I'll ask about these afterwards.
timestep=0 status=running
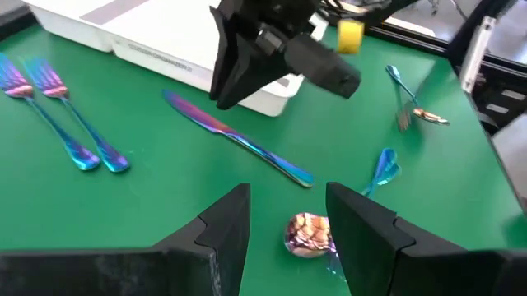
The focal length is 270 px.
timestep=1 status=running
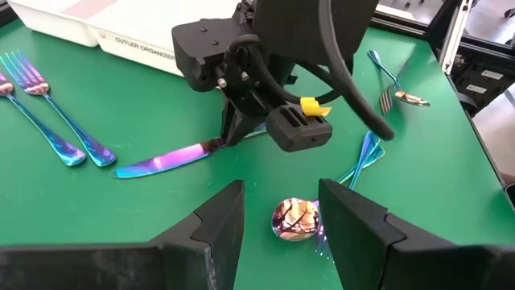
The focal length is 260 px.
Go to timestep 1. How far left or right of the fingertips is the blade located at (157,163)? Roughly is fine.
left: 0.12 m
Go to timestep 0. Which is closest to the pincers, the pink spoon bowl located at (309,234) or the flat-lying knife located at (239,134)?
the pink spoon bowl
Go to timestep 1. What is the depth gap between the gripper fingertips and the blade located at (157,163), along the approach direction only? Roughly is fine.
0.16 m
